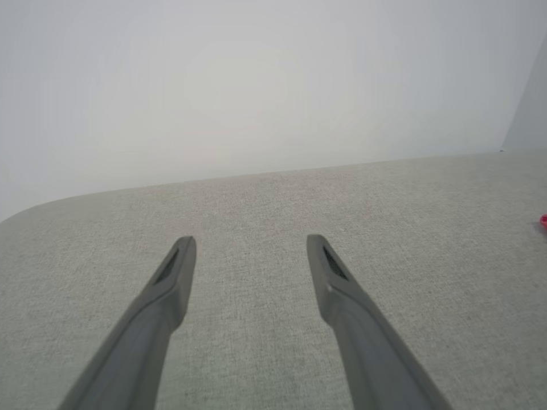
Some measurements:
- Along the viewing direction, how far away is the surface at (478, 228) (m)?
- Roughly 0.268 m.
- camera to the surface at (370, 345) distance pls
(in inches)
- About 2.6 in from the camera.
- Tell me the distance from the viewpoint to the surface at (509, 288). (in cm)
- Roughly 21.1 cm.
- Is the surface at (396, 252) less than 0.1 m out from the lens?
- no
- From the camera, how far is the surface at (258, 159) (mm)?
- The depth is 579 mm.
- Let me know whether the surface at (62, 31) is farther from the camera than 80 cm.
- no
